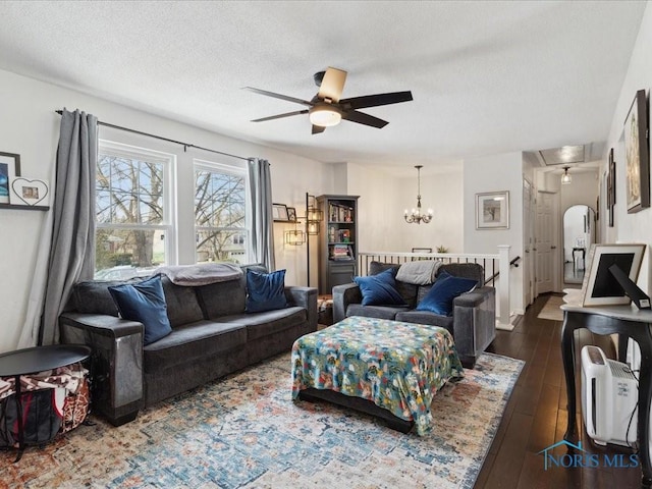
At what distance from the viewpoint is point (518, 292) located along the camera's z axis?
5410 mm

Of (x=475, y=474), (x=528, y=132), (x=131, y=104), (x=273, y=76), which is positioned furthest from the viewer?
(x=528, y=132)

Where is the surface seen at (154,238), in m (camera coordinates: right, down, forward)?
(-1.82, -0.06, 3.75)

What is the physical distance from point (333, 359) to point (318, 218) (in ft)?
11.2

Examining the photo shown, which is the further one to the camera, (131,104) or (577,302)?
(131,104)

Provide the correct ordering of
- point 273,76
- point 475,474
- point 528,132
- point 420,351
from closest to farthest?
point 475,474 → point 420,351 → point 273,76 → point 528,132

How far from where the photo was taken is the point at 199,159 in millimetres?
4105

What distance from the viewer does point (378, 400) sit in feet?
7.26

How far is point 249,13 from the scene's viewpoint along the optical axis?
1983mm

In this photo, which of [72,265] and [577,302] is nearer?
[577,302]

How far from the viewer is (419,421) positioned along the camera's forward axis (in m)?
2.09

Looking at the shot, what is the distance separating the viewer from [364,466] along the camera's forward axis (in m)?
1.87

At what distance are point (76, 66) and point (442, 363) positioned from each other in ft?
11.3

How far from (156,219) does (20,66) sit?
1.63 metres

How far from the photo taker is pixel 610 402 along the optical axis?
192 centimetres

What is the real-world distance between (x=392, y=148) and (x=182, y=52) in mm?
3288

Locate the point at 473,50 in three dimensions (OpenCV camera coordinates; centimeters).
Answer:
(100, -132, 239)

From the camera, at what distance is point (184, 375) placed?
8.82ft

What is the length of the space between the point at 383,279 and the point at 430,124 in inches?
72.2

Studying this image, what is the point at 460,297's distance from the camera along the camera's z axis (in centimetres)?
329

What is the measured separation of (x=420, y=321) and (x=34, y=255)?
332 centimetres

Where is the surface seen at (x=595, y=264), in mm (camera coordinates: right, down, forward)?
(1510, 111, 1979)
